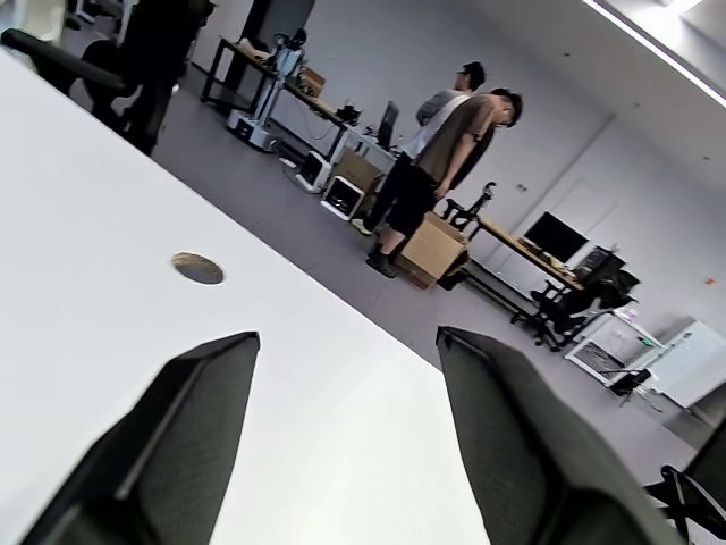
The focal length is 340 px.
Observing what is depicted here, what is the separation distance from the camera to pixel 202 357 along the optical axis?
74 millimetres

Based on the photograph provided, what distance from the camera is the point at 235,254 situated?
400 mm

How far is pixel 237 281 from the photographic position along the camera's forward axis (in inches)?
14.44

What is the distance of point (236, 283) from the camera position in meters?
0.364

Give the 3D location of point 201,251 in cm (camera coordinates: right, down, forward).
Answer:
(-17.1, -4.9, 37.1)

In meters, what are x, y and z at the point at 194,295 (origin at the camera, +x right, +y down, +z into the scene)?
(-0.153, -0.001, 0.319)

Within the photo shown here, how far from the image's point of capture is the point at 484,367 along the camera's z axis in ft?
0.236

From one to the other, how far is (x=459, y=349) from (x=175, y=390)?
64mm

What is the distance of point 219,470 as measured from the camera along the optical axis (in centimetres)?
7.7

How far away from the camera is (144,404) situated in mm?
62

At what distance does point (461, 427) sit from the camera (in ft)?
0.282

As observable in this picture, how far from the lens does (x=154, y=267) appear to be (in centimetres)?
31.7

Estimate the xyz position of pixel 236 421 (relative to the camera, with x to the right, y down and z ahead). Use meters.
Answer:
(-0.033, 0.033, 0.091)
